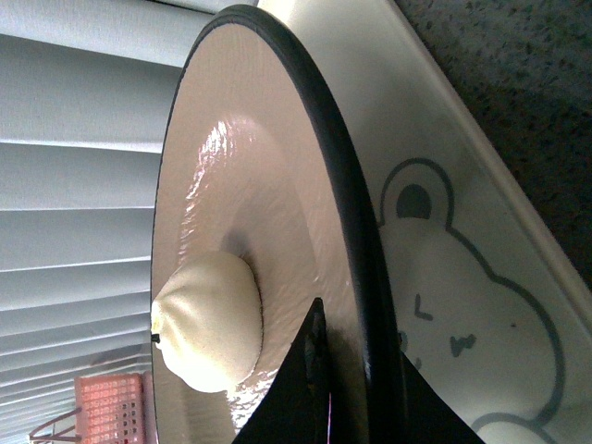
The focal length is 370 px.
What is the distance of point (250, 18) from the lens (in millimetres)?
92

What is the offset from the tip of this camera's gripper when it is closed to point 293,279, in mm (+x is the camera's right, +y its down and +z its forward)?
(-9, -4, 30)

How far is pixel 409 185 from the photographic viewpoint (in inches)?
5.06

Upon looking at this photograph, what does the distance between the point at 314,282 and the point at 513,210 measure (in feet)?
0.19

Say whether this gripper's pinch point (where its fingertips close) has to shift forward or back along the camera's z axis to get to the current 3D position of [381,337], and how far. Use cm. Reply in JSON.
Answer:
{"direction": "back", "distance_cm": 4.0}

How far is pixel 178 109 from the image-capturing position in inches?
7.82

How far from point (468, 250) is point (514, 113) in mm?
40

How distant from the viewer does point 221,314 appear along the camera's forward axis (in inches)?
5.76

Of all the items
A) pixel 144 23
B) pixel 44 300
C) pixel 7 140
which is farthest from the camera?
pixel 44 300

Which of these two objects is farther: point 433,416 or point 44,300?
point 44,300

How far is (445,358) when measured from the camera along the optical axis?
0.12m

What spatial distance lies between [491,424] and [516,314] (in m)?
0.03

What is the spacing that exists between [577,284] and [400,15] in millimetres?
106

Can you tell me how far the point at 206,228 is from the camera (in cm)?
21.4

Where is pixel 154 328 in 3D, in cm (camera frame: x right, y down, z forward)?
(-6.0, 4.4, 15.6)

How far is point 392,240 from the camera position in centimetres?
13.6

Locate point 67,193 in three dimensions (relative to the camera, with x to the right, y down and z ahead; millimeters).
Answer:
(-260, -37, 415)

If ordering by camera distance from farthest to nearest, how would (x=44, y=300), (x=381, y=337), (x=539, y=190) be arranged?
(x=44, y=300)
(x=539, y=190)
(x=381, y=337)

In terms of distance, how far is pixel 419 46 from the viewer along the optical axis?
0.12 metres

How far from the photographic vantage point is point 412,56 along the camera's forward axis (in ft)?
0.41

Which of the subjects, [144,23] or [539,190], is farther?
[144,23]

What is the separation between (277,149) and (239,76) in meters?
0.03

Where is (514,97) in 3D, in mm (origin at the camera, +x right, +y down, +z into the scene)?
(60, -35, 99)

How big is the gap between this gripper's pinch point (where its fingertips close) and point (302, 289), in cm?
2.4

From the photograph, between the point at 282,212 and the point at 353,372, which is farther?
the point at 282,212

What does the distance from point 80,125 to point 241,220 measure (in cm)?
23.7

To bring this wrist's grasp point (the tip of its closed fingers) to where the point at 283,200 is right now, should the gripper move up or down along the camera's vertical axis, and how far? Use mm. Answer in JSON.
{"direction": "up", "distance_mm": 32}
